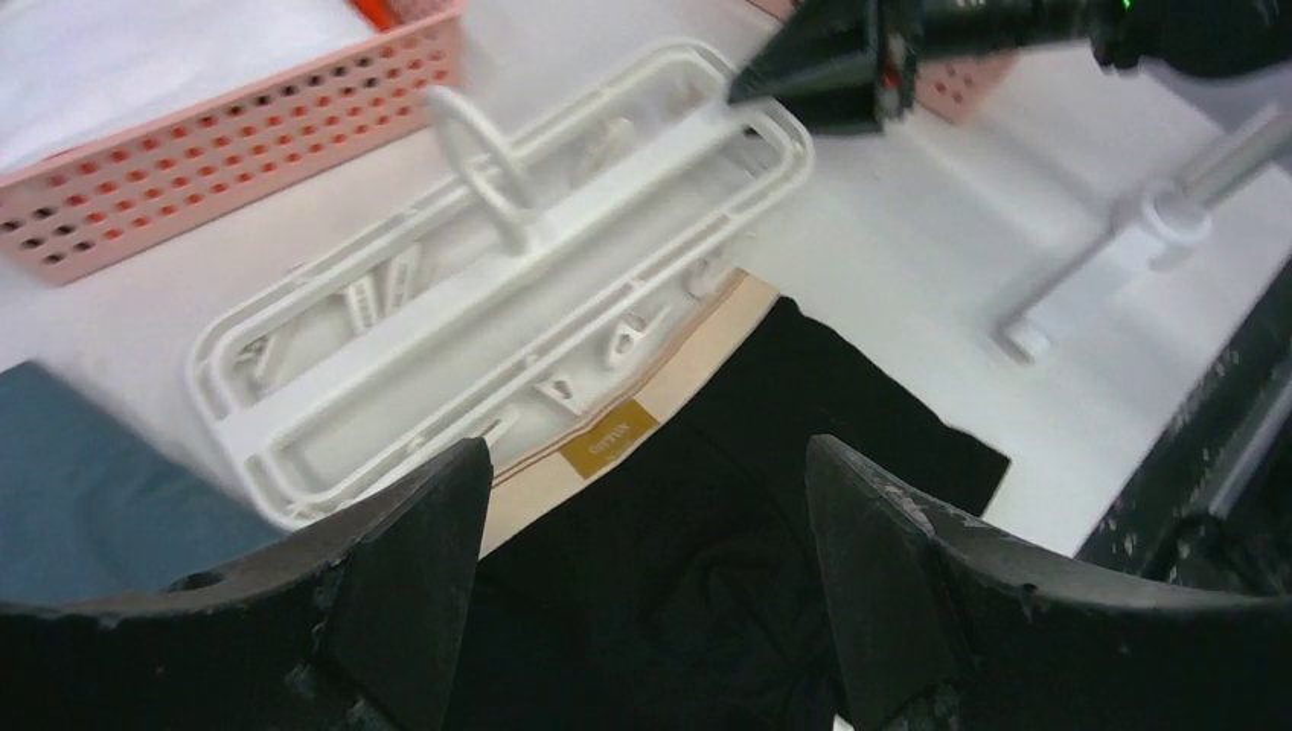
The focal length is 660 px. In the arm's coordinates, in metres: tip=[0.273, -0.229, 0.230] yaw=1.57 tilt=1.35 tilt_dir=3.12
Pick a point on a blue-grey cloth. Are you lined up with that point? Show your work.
Blue-grey cloth: at (119, 524)
Spot straight below the gripper: (610, 587)
Gap right in the image ≈ -0.221 m
Gap up in the image ≈ 0.020 m
Image right, in the arm's axes = (cos(yaw), sin(yaw)) = (cos(1.57), sin(1.57)) = (0.001, 1.000)
Image up, in the arm's axes = (-sin(yaw), cos(yaw)) = (-1.000, 0.001)
Move = gap right * image right + gap up * image up = -0.221 * (0.001, 1.000) + 0.020 * (-1.000, 0.001) = (-0.020, -0.221) m
New position = tip + move = (0.273, -0.229) + (-0.020, -0.221) = (0.253, -0.450) m
Length of the move = sqrt((-0.020)^2 + (-0.221)^2) = 0.222 m
Lined up (within 0.02 m)? 0.222 >= 0.02, so no
